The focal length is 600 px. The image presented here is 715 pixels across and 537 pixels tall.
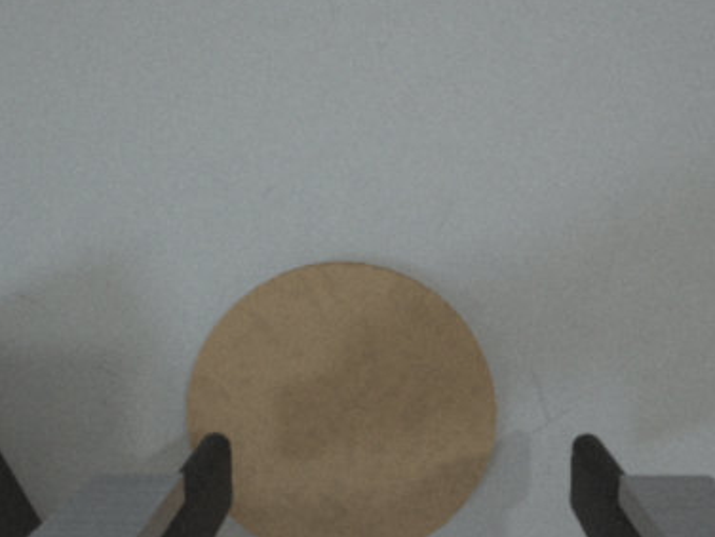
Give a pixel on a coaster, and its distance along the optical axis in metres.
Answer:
[345, 410], 0.170 metres

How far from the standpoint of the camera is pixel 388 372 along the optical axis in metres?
0.17

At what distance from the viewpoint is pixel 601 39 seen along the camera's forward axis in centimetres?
15.3

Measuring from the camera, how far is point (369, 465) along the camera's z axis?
173mm

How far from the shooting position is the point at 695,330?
165 mm

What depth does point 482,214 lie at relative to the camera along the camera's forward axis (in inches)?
6.42

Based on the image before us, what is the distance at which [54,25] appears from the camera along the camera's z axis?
0.528 ft

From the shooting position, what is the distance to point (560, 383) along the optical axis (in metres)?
0.17
